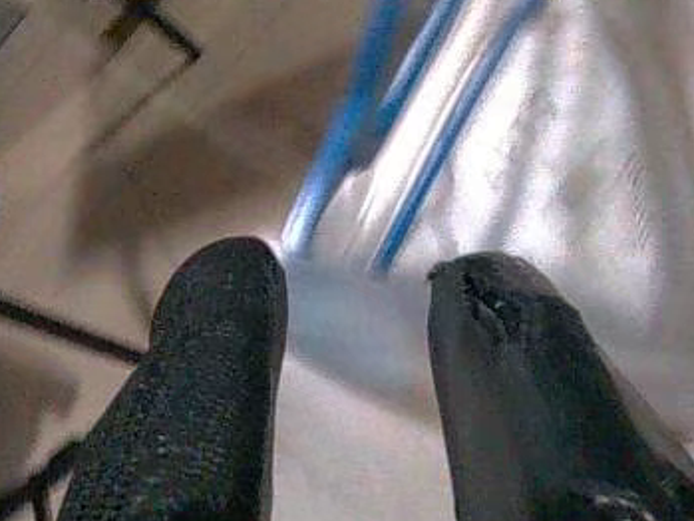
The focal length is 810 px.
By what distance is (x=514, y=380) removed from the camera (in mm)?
71

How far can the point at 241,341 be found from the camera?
0.07m

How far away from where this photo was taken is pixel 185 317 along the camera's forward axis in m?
0.07

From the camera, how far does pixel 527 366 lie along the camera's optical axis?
71 millimetres

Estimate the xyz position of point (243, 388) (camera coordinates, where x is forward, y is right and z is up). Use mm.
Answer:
(67, -9, -11)

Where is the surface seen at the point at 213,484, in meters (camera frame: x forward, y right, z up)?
(0.058, -0.010, -0.016)

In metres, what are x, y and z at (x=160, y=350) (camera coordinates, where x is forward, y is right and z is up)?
(0.071, -0.017, -0.008)

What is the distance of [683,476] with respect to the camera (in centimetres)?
6.4

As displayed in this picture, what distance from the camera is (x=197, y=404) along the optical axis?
2.48 inches

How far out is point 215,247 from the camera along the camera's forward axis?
97 millimetres

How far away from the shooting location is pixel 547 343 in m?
0.07

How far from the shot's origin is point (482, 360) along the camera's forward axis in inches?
3.04
